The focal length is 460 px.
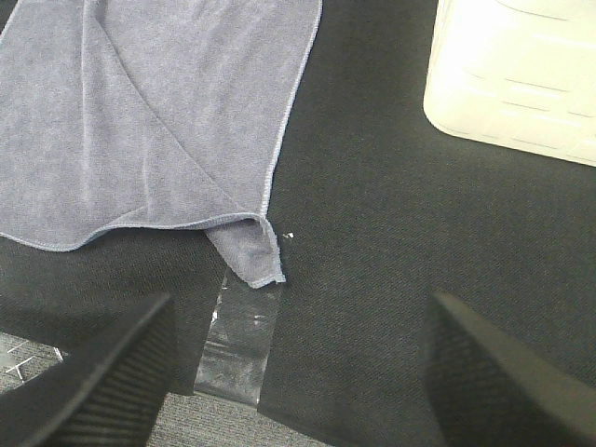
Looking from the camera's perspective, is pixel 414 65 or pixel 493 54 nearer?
pixel 493 54

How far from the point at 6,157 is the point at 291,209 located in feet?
0.80

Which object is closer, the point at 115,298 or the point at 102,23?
the point at 115,298

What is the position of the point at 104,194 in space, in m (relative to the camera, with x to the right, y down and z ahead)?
(-0.158, -0.011, 0.382)

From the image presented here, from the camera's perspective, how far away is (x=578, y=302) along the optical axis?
356 millimetres

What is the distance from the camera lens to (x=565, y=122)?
360 mm

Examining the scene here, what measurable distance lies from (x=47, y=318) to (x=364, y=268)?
0.24m

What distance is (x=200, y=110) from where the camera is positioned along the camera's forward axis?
0.42m

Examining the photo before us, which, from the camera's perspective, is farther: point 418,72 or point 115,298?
point 418,72

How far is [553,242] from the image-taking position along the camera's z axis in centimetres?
37.8

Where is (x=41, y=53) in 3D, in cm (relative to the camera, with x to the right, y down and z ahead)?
(-24.4, -14.6, 44.8)

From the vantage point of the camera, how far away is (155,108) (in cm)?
42.4

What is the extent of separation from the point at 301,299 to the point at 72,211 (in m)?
0.20

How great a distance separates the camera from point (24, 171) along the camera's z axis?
15.33 inches

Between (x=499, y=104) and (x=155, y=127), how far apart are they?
0.937 ft

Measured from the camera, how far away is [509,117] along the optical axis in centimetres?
37.2

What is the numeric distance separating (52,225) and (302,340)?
21.4 centimetres

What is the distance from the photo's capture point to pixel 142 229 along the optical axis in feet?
1.21

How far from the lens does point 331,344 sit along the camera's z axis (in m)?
0.34

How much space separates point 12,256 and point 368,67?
1.144ft

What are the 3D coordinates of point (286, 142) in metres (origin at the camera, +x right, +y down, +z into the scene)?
(-0.011, -0.057, 0.413)
